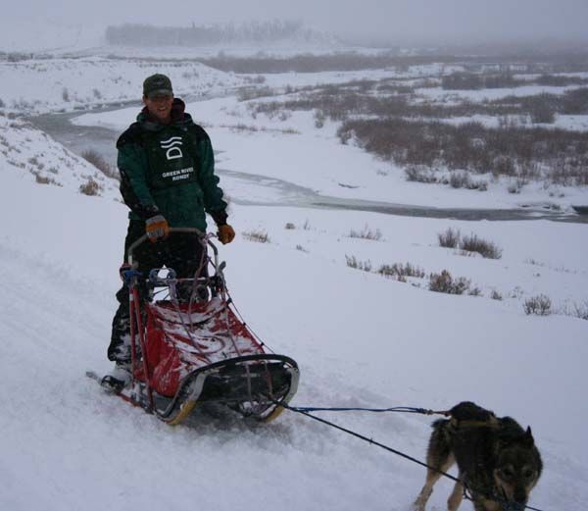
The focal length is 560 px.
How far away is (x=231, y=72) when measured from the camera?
56625 millimetres

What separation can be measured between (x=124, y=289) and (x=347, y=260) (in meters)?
5.25

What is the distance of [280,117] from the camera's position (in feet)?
91.9

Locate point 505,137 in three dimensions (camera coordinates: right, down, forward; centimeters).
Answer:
(807, -449, 2122)

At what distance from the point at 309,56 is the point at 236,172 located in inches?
2481

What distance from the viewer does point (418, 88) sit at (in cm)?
3856

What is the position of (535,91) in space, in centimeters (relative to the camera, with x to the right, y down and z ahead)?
(1517, -1028, 3488)

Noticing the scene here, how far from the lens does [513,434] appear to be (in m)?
2.33

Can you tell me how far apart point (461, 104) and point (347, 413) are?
2983 centimetres

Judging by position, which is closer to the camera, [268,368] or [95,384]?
[268,368]

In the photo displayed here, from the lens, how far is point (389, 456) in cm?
320

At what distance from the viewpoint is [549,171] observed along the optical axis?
692 inches

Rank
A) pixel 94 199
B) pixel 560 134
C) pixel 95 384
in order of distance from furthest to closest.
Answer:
pixel 560 134 > pixel 94 199 > pixel 95 384

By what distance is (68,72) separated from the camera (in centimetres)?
3975

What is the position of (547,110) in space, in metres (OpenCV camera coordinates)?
(12.14, -6.95, 26.62)

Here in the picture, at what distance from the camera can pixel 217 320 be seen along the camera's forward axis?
3.57 meters

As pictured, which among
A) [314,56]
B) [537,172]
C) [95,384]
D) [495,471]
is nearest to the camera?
[495,471]

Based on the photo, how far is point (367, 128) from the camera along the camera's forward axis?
2347cm

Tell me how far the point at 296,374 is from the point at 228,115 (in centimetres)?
2814

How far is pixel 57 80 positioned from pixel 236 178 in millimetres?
26131

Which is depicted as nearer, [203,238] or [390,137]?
[203,238]

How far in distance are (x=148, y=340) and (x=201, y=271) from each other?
2.11 feet

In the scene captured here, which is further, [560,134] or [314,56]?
[314,56]
